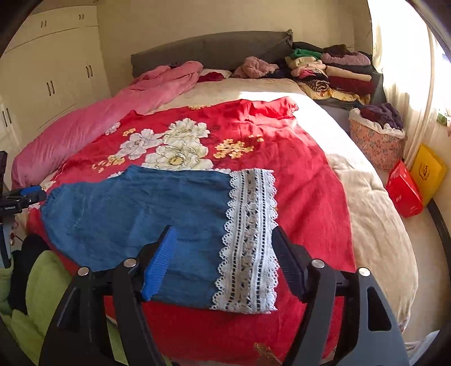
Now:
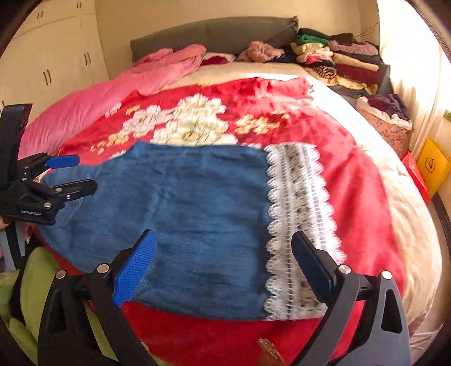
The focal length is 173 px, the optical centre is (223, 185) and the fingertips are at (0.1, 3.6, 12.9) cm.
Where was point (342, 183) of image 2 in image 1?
[296, 202]
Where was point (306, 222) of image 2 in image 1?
[252, 236]
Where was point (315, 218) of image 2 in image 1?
[261, 233]
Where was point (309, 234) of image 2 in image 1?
[251, 246]
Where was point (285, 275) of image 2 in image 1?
[230, 277]
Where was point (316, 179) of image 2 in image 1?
[268, 200]
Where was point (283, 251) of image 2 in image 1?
[231, 258]
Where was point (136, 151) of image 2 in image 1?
[129, 173]
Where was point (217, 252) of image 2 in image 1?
[182, 255]
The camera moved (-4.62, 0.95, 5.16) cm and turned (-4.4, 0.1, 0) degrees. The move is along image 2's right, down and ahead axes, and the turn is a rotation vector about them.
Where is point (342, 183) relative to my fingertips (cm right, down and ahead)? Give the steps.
Same point in image 1: (296, 202)
Lens distortion: too large to triangulate
Estimated depth ≈ 18.6 cm
Right of the camera ≈ 15.4 cm
Down from the camera ≈ -0.2 cm
Offset = (right, down, depth) - fingertips = (15.4, -0.2, 18.6) - (0.1, 3.6, 12.9) = (15.3, -3.8, 5.7) cm
Between the fingers? no
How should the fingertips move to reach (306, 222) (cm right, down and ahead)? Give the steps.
Same point in image 1: (252, 236)
Lens distortion: too large to triangulate
Estimated depth ≈ 14.9 cm
Right of the camera ≈ 7.9 cm
Down from the camera ≈ 3.6 cm
Offset = (right, down, depth) - fingertips = (7.9, 3.6, 14.9) - (0.1, 3.6, 12.9) = (7.8, 0.0, 2.0) cm
Between the fingers? no
